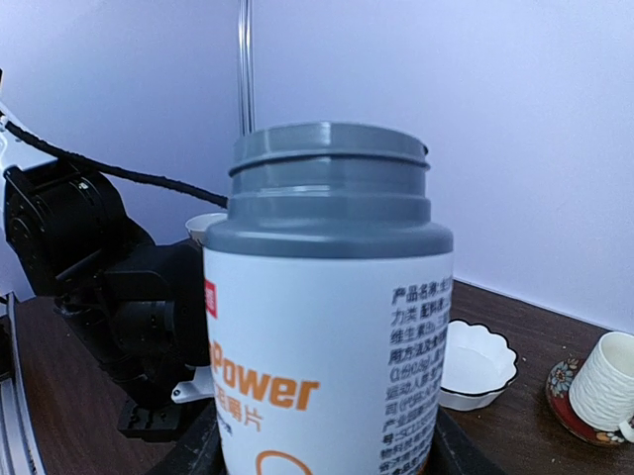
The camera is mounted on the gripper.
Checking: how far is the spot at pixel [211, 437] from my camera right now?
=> approximately 68 millimeters
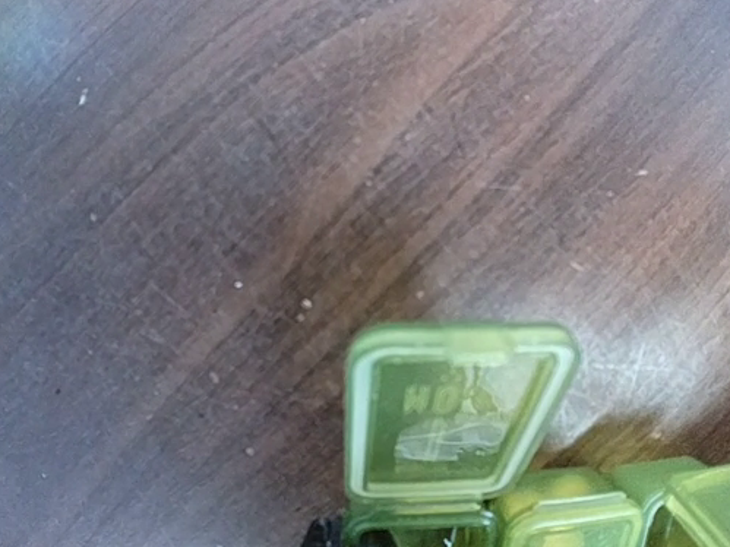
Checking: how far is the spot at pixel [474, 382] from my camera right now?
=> approximately 61 millimeters
